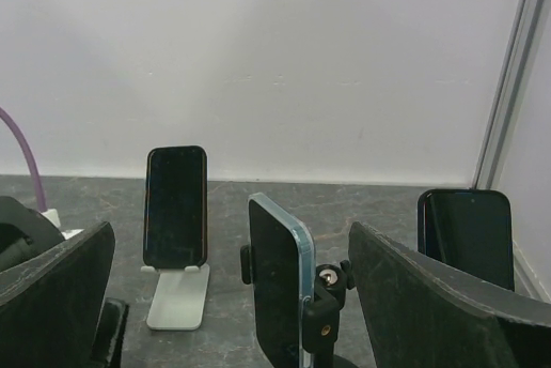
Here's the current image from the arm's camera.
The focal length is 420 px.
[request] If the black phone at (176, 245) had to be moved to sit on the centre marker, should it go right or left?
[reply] right
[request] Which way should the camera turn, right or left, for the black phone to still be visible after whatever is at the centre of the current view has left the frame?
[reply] left
